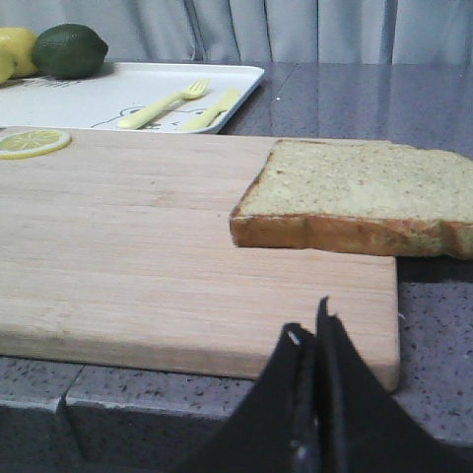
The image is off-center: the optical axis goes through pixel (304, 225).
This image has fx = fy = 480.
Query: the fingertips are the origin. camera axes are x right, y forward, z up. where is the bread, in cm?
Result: 3.8, 14.7, 4.7
